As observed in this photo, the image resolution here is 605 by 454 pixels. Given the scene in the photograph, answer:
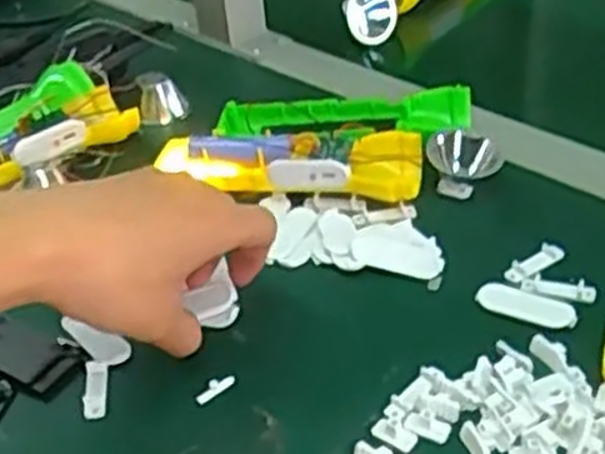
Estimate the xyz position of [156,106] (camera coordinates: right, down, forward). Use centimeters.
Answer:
(-10.5, -8.7, 67.6)

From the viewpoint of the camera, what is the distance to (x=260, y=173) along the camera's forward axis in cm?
57.2

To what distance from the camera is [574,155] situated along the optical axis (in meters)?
0.615

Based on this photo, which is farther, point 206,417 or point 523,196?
point 523,196

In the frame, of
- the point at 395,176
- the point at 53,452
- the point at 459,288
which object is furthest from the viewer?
the point at 395,176

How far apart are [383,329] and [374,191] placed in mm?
101

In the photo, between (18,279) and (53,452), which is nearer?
(18,279)

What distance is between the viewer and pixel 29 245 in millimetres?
370

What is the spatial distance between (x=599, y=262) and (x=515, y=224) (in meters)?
0.051

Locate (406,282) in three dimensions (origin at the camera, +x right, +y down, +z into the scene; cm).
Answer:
(5.6, 3.0, 49.8)

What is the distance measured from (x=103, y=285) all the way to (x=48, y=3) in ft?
1.806

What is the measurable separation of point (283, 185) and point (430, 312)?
12.8cm

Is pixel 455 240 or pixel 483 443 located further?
pixel 455 240

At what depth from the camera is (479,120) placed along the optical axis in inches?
24.75

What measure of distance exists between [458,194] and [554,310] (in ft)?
0.384

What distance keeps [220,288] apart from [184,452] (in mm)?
100

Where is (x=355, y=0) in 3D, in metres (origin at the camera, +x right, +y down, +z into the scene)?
(0.042, -0.179, 0.742)

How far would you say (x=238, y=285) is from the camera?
1.612 ft

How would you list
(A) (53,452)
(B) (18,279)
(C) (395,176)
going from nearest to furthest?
(B) (18,279)
(A) (53,452)
(C) (395,176)

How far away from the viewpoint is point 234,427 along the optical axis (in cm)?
42.6

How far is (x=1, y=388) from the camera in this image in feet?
1.491

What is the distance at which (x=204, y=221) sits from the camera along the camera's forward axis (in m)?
0.413

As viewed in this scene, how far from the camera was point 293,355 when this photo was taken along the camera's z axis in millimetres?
465
